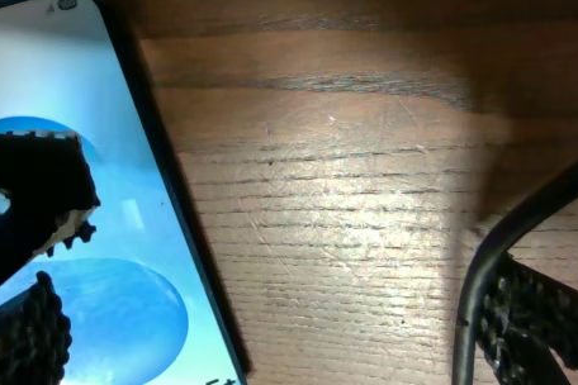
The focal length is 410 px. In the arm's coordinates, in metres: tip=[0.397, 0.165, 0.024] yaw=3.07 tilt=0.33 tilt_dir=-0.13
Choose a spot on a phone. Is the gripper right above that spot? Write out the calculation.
Phone: pixel (19, 66)
Where the gripper would land: (289, 230)
Offset right in the picture ≈ -0.081 m
Offset up in the picture ≈ 0.045 m
Picture right, in the arm's axes = (cos(yaw), sin(yaw)) = (cos(3.07), sin(3.07)) = (-0.997, 0.072)
Picture up, in the arm's axes = (-sin(yaw), cos(yaw)) = (-0.072, -0.997)
Move = offset right × picture right + offset up × picture up = -0.081 × (-0.997, 0.072) + 0.045 × (-0.072, -0.997) = (0.078, -0.051) m
Goal = tip + move = (0.397, 0.165) + (0.078, -0.051) = (0.475, 0.114) m
Distance to move = √(0.078² + (-0.051)²) = 0.093 m
Lined up (within 0.02 m)? 0.093 ≥ 0.02, so no
